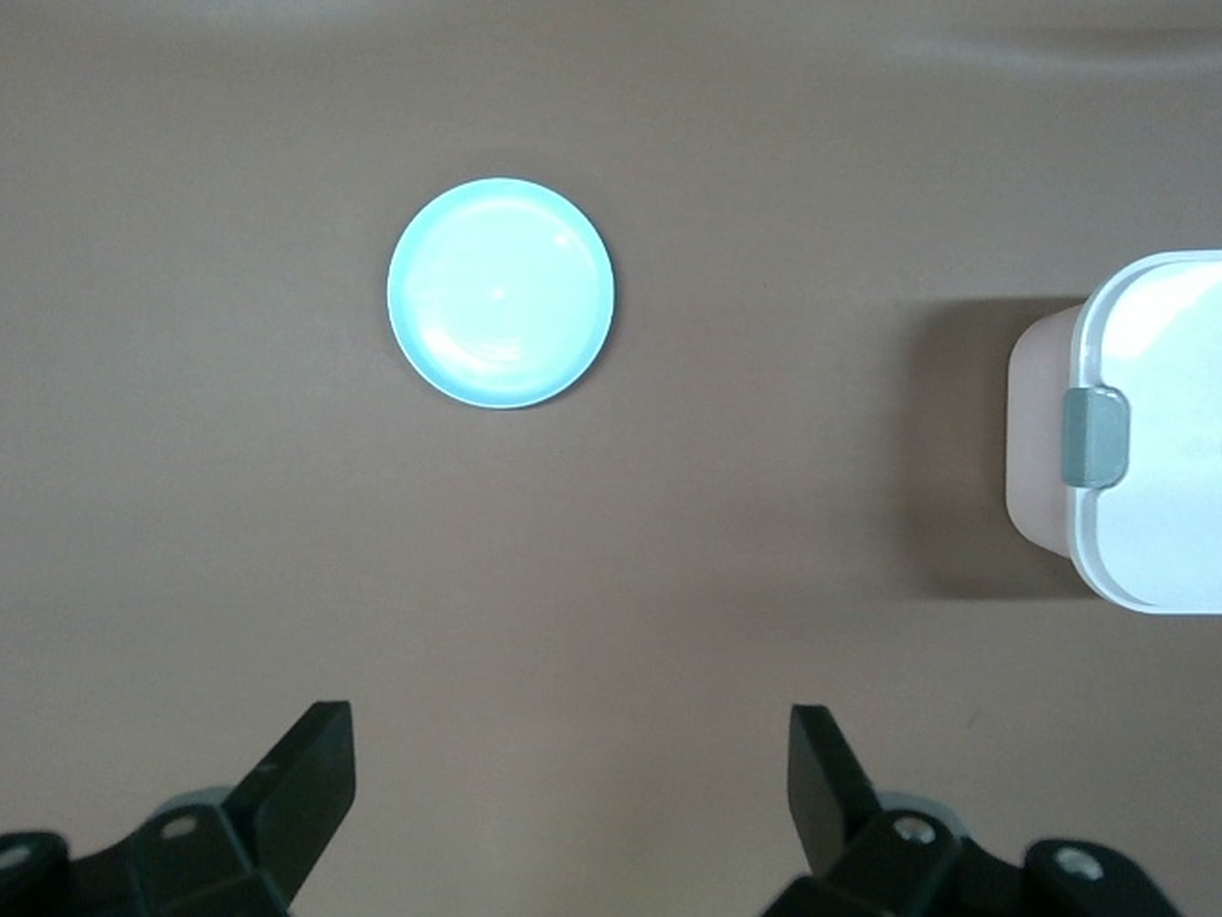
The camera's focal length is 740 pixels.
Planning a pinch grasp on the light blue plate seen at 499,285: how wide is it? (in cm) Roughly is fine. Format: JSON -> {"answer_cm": 19}
